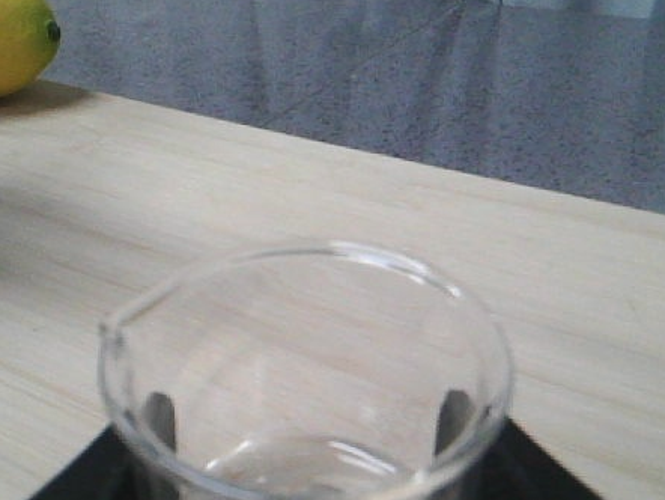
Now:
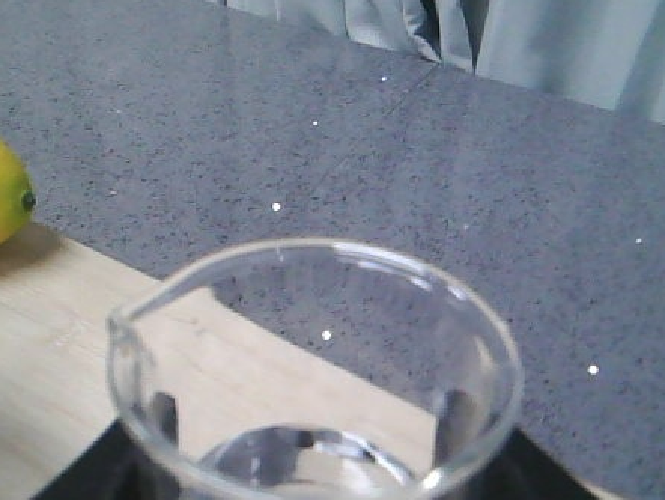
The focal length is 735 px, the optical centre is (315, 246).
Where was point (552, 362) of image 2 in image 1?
[610, 171]
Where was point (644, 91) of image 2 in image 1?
out of view
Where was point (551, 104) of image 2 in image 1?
[581, 20]
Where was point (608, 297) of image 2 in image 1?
[663, 128]
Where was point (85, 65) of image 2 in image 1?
[114, 14]
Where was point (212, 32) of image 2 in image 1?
out of view
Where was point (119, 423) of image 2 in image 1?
on the gripper
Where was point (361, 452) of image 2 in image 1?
moved
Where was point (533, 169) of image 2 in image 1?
[569, 55]
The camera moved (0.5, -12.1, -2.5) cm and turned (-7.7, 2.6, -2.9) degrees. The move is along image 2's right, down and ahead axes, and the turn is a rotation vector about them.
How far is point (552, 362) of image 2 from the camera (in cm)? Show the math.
In image 1: (610, 171)
Lens distortion: small
Without the rotation = (610, 171) rotated by (7.7, -2.6, 2.9) degrees = (584, 86)
Parallax in y = 86 - 362 = -276 px
Pixels from centre = 86 - 246 = -160 px
Depth = (focal length * move down - pixels from centre * move ahead) / parallax = (735 * (-12.1) - (-160) * (-2.5)) / (-276) = (-8893.5 - 400) / (-276) = -9293.5 / (-276) = 33.7 cm
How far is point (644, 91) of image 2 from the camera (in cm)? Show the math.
In image 1: out of view, so can't triangulate
Depth ≈ 53.8 cm
